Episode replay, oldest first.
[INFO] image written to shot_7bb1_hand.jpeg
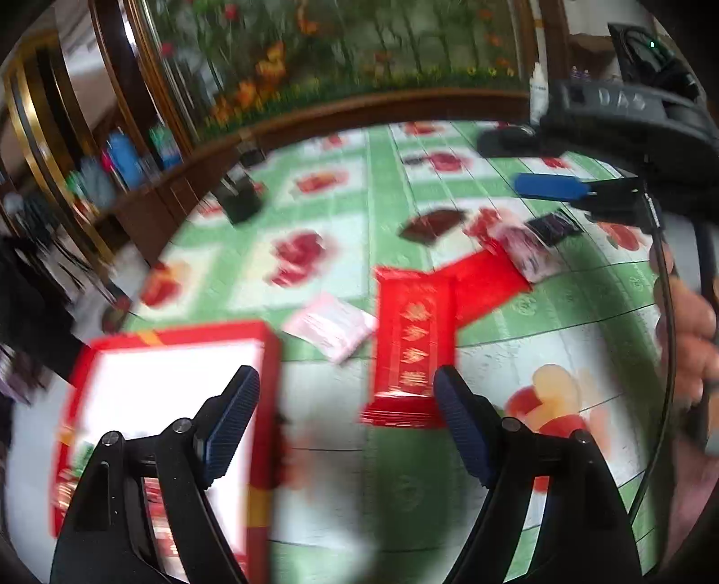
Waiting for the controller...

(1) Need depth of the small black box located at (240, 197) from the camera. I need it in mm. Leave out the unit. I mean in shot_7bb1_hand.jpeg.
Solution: 354
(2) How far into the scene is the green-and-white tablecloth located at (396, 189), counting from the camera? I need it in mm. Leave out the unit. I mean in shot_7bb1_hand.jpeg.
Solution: 349
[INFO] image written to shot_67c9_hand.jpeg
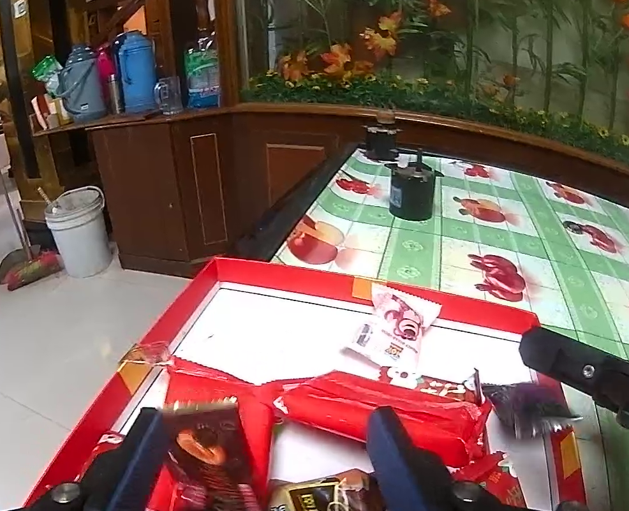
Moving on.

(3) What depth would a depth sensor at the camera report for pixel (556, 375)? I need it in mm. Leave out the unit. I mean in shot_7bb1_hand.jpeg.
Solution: 147
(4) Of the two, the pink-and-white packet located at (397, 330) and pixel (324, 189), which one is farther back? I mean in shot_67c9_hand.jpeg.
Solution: pixel (324, 189)
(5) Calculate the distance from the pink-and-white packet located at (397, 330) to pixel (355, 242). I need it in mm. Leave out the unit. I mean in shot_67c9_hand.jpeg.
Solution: 192
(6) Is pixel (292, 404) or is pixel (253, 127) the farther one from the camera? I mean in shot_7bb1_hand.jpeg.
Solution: pixel (253, 127)
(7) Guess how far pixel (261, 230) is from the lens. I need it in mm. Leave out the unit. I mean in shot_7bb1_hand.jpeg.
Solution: 356
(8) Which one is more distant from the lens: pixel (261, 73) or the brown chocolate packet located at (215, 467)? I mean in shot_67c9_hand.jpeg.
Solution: pixel (261, 73)
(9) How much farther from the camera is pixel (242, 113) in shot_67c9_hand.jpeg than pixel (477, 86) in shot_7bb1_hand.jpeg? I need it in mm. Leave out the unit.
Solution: 525
